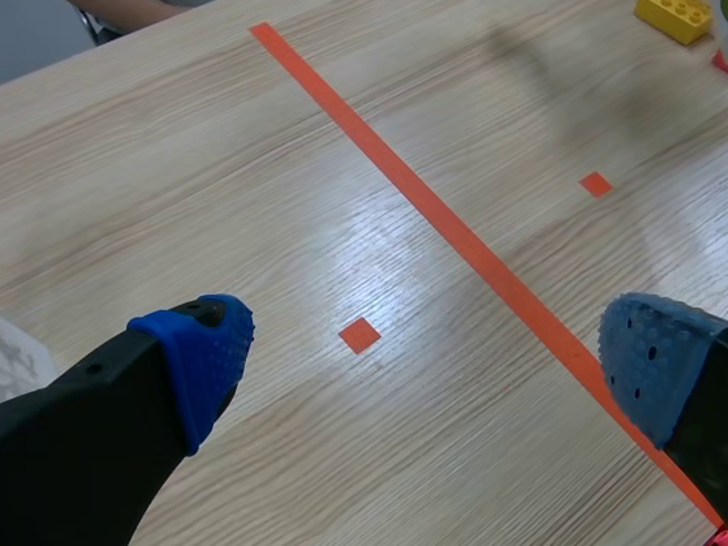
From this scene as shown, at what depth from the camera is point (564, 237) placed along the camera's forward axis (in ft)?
1.170

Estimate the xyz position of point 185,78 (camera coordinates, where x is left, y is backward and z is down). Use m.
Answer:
(0.154, -0.454, -0.167)

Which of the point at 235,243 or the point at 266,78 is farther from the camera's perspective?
the point at 266,78

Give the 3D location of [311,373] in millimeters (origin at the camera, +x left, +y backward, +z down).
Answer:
(32, -316, 62)

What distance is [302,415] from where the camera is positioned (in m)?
0.304

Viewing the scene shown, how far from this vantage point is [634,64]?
0.440 metres

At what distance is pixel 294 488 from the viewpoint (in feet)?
0.929

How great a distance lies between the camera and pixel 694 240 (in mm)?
350

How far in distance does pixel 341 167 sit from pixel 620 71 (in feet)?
0.849

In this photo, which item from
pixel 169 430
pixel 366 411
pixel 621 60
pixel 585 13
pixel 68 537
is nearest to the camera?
pixel 68 537

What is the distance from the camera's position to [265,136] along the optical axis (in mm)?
417

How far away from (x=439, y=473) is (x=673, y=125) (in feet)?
1.095

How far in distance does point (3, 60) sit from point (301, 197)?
75.7 cm

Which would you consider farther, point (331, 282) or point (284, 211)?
point (284, 211)

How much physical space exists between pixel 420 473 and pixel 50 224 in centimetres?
31.6

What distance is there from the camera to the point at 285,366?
320mm

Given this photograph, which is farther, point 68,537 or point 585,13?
point 585,13

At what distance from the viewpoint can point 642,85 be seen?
1.401 ft

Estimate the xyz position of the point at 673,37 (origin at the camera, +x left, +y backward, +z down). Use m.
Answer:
(-0.278, -0.453, -0.212)

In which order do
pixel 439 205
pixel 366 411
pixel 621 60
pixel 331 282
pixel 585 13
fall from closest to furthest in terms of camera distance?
pixel 366 411 < pixel 331 282 < pixel 439 205 < pixel 621 60 < pixel 585 13

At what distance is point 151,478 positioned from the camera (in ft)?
0.291

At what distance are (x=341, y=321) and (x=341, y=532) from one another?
125 millimetres

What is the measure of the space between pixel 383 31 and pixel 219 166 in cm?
20.1
